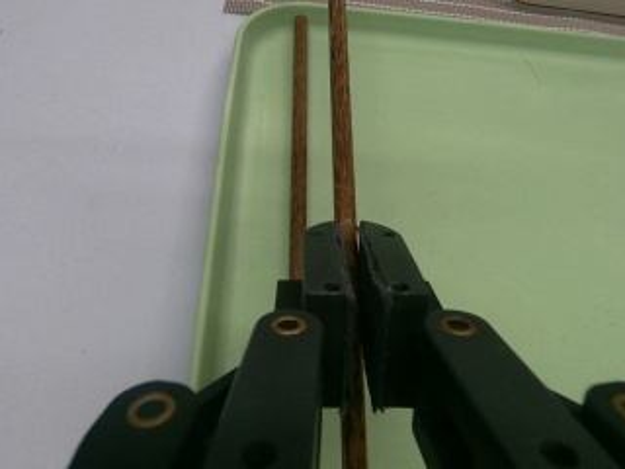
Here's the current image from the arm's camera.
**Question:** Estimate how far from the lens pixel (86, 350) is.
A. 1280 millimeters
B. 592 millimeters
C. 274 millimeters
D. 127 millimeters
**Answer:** D. 127 millimeters

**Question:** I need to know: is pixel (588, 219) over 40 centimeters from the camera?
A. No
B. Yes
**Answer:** A. No

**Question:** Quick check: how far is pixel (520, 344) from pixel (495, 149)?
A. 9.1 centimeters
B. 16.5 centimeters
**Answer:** A. 9.1 centimeters

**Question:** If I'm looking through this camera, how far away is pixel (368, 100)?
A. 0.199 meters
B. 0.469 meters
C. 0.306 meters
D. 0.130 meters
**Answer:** A. 0.199 meters

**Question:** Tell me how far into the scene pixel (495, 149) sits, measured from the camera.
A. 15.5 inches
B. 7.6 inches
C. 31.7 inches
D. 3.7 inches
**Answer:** B. 7.6 inches

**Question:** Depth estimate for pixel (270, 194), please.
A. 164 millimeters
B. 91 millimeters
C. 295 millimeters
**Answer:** A. 164 millimeters

